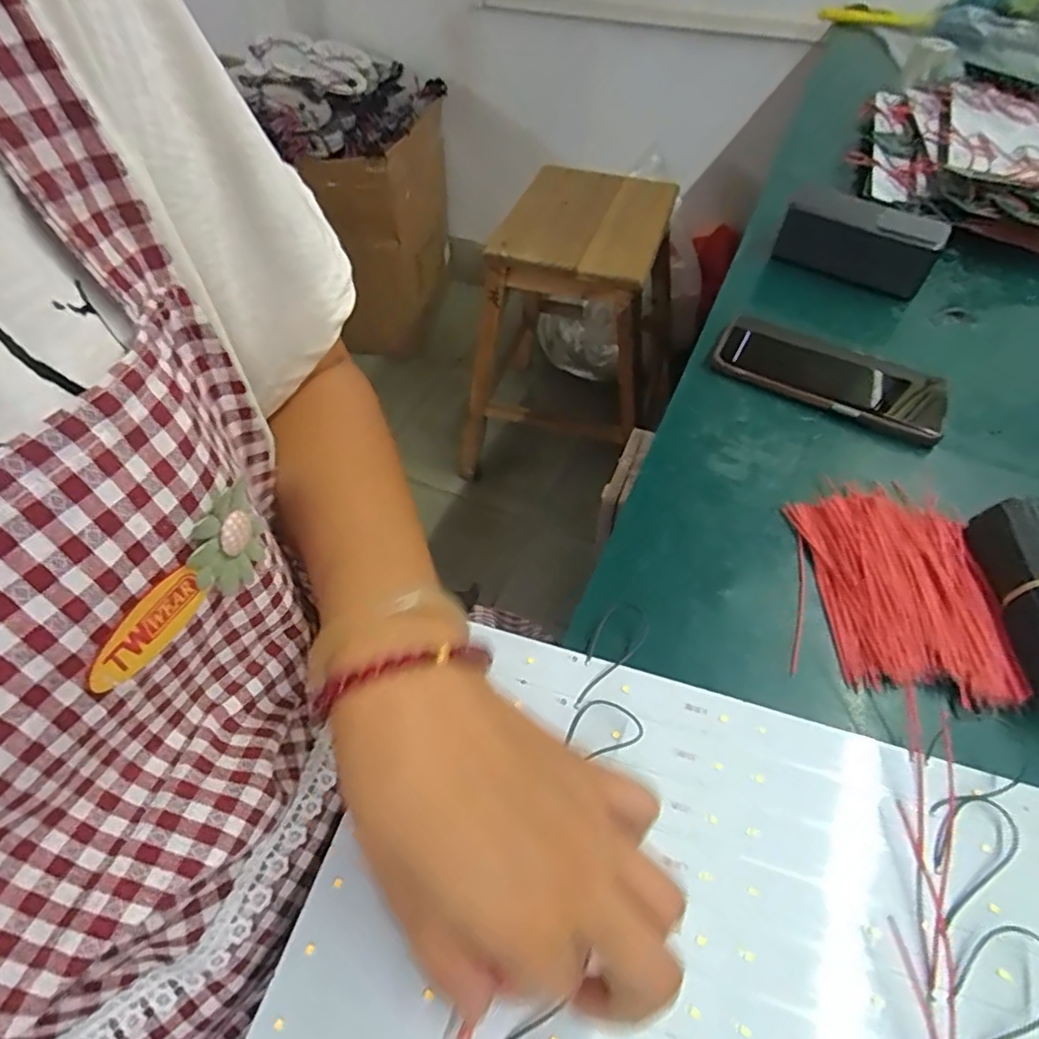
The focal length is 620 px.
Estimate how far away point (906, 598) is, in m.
0.347
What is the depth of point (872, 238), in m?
0.536
